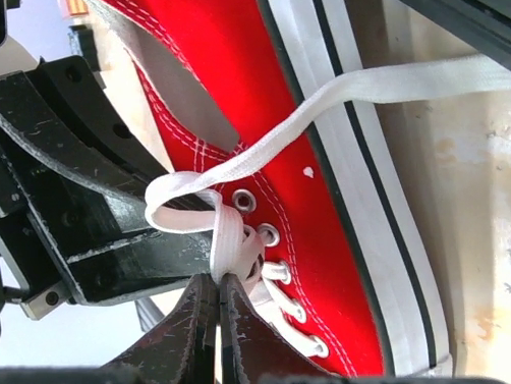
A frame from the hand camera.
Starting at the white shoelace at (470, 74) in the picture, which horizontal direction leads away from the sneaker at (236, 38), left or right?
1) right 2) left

1

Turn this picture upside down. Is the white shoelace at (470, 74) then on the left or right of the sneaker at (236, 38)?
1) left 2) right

1

